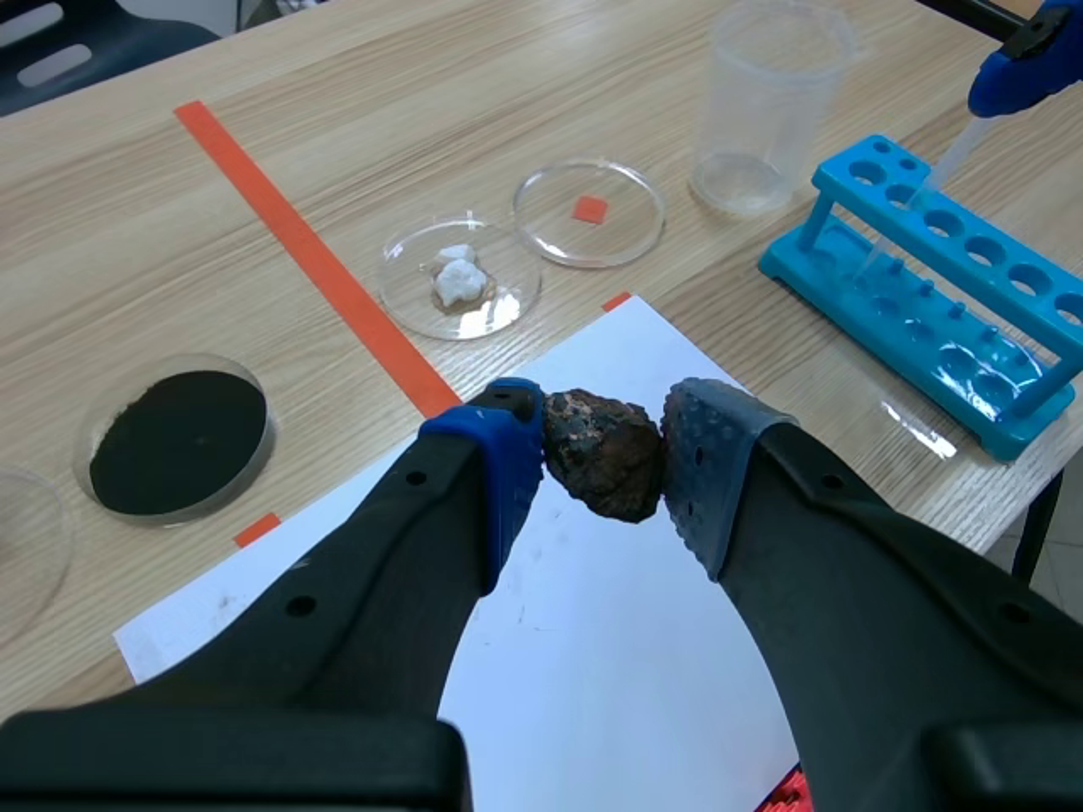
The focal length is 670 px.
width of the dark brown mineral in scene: 2.6 centimetres
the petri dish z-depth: 31.9 centimetres
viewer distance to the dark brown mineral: 13.9 centimetres
